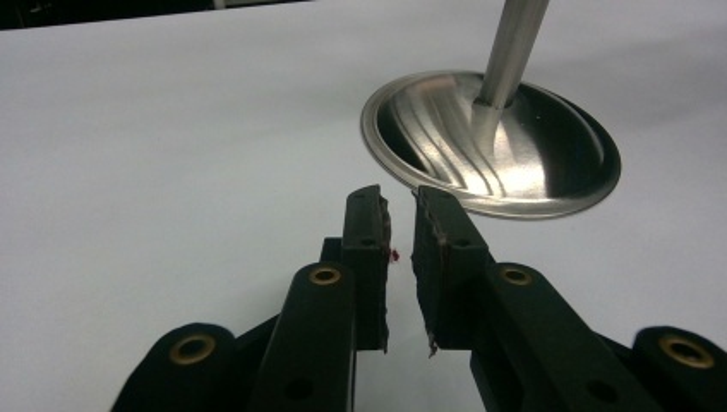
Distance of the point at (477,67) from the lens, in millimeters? Around 289 millimeters.
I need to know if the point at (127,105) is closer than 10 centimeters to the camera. No.
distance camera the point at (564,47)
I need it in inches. Around 12.8 inches.
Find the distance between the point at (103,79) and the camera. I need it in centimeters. Around 24.5 centimeters.
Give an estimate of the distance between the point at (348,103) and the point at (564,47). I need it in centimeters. Around 22.0 centimeters.
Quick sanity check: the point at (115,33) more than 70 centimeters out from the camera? No.
